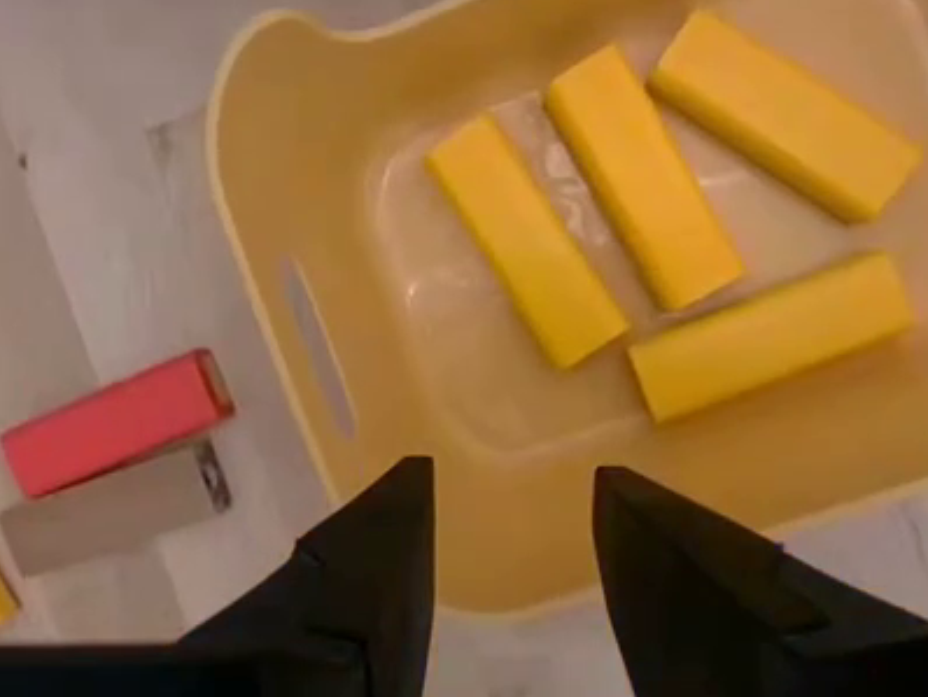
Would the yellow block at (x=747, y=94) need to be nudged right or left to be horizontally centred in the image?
left
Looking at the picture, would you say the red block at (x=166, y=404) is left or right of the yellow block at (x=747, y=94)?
left
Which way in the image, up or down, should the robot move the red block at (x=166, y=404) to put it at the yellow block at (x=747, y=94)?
up
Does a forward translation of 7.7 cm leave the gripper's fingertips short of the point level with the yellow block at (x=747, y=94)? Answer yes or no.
yes
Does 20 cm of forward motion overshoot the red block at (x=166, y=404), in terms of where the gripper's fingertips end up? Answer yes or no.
yes
